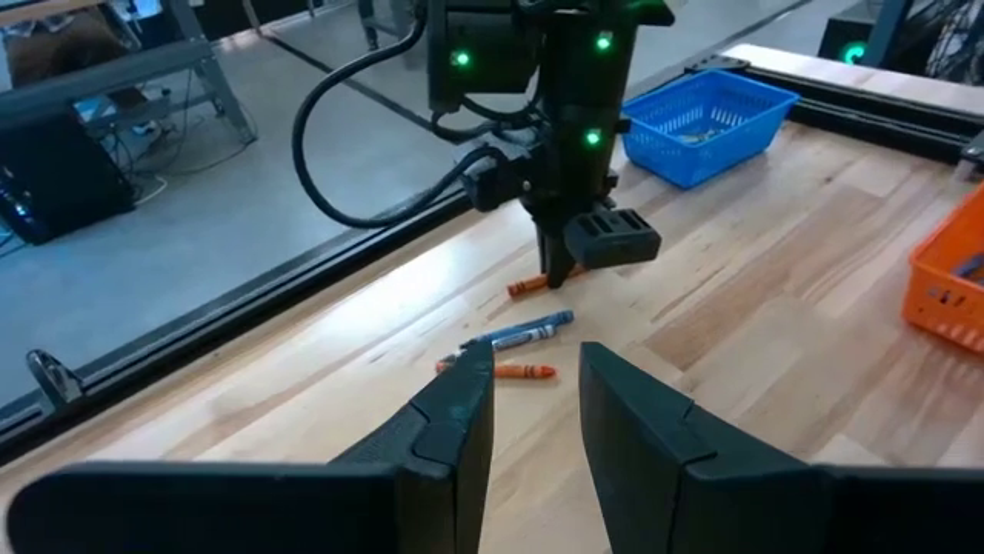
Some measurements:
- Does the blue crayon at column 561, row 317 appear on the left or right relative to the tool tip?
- It's right for the blue crayon at column 561, row 317.
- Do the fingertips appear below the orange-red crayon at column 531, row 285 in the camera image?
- Yes.
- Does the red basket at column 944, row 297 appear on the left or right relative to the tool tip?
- It's right for the red basket at column 944, row 297.
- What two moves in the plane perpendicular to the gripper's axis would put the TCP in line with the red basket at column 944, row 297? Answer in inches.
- In gripper coordinates, pointing the fingers straight at the red basket at column 944, row 297 calls for a shift of 10.8 inches to the right and 2.4 inches down.
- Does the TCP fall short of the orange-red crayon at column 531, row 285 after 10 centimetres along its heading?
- yes
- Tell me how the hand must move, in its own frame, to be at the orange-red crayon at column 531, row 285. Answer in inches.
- Move 0.8 inches to the right, 3.6 inches down and 11.7 inches forward.
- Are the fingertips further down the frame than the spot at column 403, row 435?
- No.
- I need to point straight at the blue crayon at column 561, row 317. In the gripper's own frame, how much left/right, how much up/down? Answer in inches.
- The alignment correction needed for the blue crayon at column 561, row 317 in gripper coordinates is 1.6 inches to the right and 4.1 inches down.
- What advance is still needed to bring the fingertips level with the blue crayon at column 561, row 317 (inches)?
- Roughly 10.2 inches ahead of the tips.
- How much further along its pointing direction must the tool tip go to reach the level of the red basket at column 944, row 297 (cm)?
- Looks like 19.6 centimetres.
